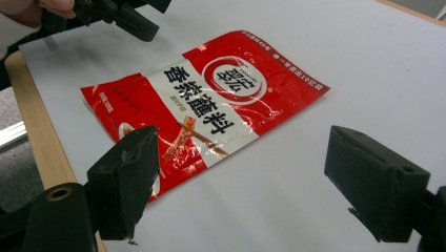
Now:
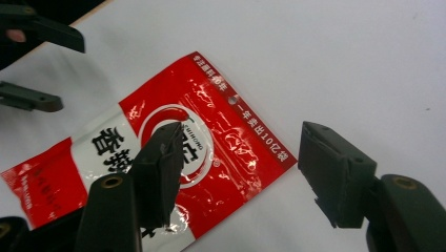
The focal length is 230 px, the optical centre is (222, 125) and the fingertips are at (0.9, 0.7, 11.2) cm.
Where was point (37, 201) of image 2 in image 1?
[118, 105]
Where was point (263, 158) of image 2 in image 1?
[304, 88]
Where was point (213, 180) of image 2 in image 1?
[268, 99]
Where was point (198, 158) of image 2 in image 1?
[255, 86]
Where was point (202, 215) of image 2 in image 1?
[263, 121]
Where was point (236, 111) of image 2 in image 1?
[279, 63]
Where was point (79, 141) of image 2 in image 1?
[151, 73]
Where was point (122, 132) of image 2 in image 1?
[187, 70]
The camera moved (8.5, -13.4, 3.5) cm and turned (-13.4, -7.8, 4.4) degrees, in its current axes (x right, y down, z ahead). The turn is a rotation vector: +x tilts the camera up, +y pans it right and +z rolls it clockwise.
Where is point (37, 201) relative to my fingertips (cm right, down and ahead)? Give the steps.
Same point in image 1: (118, 105)
Lens distortion: small
With the camera's turn undone = (118, 105) rotated by (13.4, 7.8, -4.4) degrees = (147, 58)
Parallax in y = 58 − 201 = -143 px
Pixels from centre = 58 − 125 = -67 px
Depth = (focal length × move down − pixels from centre × move ahead) ÷ parallax = (230 × (-13.4) − (-67) × 3.5) ÷ (-143) = (-3082 − (-234.5)) ÷ (-143) = -2847.5 ÷ (-143) = 19.9 cm
Right of the camera ≈ -16.3 cm
Down from the camera ≈ 6.6 cm
Offset = (right, down, depth) − fingertips = (-16.3, 6.6, 19.9) − (0.9, 0.7, 11.2) = (-17.2, 5.9, 8.7) cm
Between the fingers? no
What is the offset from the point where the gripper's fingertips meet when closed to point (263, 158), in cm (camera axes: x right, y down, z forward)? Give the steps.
Same point in image 1: (304, 88)
Lens distortion: small
With the camera's turn undone = (304, 88) rotated by (13.4, 7.8, -4.4) degrees = (343, 16)
Parallax in y = 16 − 158 = -142 px
Pixels from centre = 16 − 125 = -109 px
Depth = (focal length × move down − pixels from centre × move ahead) ÷ parallax = (230 × (-13.4) − (-109) × 3.5) ÷ (-142) = (-3082 − (-381.5)) ÷ (-142) = -2700.5 ÷ (-142) = 19.0 cm
Right of the camera = (x − centre x) × depth ÷ focal length = (263 − 222) × 19.0 ÷ 230 = 3.4 cm
Down from the camera = (y − centre y) × depth ÷ focal length = (158 − 125) × 19.0 ÷ 230 = 2.7 cm
Offset = (right, down, depth) − fingertips = (3.4, 2.7, 19.0) − (0.9, 0.7, 11.2) = (2.5, 2.0, 7.8) cm
Between the fingers? no
